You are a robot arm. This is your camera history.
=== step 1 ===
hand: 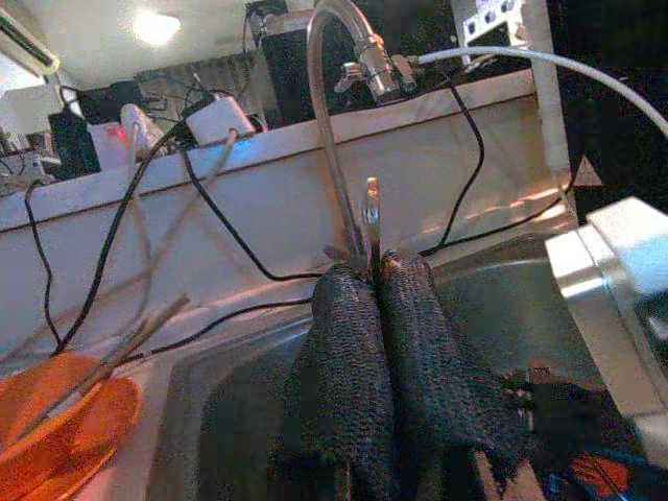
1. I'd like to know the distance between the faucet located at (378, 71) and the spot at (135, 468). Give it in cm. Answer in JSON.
{"result_cm": 36.6}
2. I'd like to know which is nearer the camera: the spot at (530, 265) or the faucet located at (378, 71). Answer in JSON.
{"result": "faucet located at (378, 71)"}
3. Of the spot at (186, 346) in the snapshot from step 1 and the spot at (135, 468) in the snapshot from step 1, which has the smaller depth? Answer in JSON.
{"result": "spot at (135, 468) in the snapshot from step 1"}
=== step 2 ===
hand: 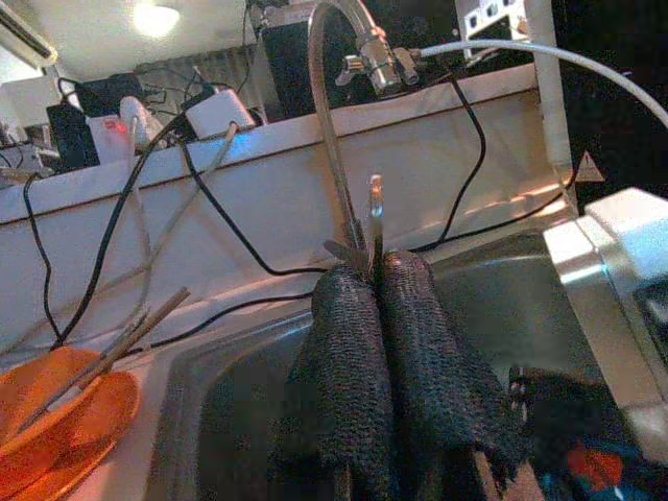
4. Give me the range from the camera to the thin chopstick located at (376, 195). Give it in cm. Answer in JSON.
{"result_cm": 10.8}
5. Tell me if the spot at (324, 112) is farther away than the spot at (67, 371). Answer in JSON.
{"result": true}
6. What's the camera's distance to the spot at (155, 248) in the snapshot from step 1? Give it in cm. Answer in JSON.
{"result_cm": 50.1}
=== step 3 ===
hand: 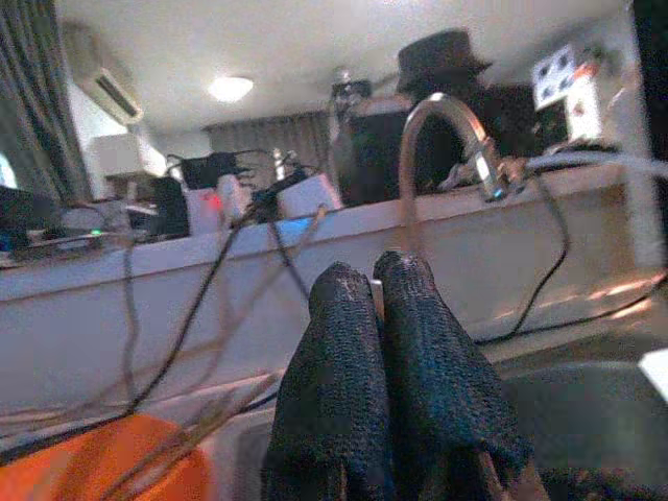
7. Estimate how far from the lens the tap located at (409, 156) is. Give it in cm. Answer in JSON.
{"result_cm": 48.2}
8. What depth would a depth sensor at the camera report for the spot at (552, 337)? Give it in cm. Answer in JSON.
{"result_cm": 58.2}
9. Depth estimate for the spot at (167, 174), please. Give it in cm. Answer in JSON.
{"result_cm": 54.7}
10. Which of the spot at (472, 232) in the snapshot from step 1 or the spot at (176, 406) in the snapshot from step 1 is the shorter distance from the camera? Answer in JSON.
{"result": "spot at (176, 406) in the snapshot from step 1"}
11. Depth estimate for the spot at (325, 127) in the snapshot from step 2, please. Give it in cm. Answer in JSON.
{"result_cm": 50.3}
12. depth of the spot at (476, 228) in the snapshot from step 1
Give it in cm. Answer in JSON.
{"result_cm": 65.0}
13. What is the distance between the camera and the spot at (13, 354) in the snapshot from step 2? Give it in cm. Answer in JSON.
{"result_cm": 45.8}
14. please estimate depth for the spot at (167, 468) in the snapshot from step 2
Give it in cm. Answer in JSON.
{"result_cm": 29.5}
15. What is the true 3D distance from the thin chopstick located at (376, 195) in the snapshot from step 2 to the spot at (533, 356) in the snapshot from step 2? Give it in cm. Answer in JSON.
{"result_cm": 52.0}
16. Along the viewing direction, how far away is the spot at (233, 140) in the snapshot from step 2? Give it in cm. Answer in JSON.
{"result_cm": 50.7}
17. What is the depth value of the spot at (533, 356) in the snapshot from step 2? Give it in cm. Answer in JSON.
{"result_cm": 54.3}
